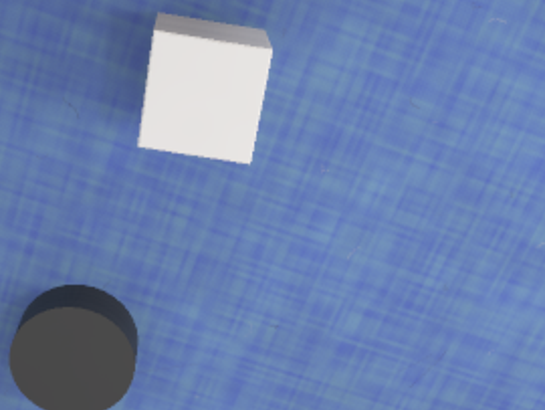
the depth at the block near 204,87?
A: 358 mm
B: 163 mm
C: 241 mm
A: 358 mm
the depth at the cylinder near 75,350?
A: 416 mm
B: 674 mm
A: 416 mm
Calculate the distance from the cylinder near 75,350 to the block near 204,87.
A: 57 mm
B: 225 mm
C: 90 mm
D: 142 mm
D: 142 mm
